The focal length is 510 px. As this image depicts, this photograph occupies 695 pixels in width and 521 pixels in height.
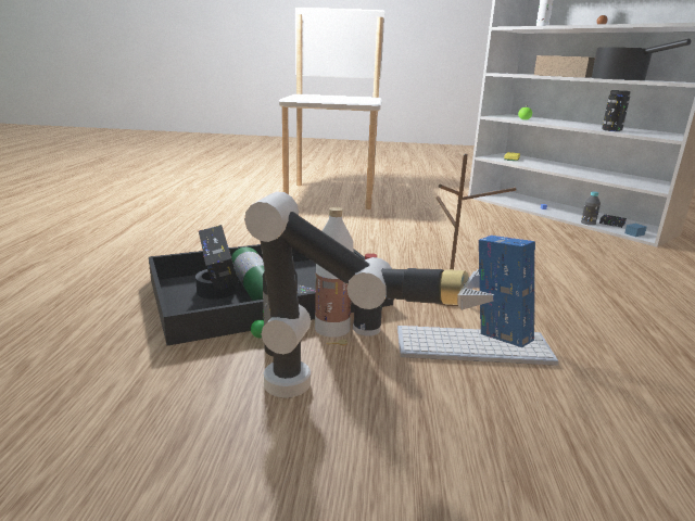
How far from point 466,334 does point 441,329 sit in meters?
0.062

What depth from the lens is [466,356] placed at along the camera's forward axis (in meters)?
1.157

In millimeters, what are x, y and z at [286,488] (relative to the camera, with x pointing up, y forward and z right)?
(-359, 799, -96)

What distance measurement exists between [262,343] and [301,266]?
481 millimetres

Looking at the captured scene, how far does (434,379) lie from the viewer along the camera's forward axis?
109.0cm

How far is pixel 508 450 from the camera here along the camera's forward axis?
0.896 metres

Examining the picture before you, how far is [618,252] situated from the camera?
6.209ft

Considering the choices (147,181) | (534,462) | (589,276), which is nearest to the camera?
(534,462)

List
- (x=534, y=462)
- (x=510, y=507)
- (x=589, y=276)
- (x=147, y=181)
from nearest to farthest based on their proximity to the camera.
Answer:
(x=510, y=507)
(x=534, y=462)
(x=589, y=276)
(x=147, y=181)

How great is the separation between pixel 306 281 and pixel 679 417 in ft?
3.191

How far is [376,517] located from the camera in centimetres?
75.6

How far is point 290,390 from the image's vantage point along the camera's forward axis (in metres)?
1.002

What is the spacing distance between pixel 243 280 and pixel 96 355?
410 millimetres

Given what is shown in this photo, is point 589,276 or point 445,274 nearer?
point 445,274

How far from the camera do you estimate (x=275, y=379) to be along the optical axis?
101.0 cm

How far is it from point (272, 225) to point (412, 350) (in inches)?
18.89

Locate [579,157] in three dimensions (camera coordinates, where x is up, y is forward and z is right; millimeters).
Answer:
(479, 2378, 1083)

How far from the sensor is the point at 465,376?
1106mm

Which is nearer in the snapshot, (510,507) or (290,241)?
(510,507)

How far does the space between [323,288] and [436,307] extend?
0.374 metres

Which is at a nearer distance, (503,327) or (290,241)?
(503,327)

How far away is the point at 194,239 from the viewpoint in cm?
185.9

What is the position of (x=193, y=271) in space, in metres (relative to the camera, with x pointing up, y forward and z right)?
(-0.035, 1.547, -0.467)
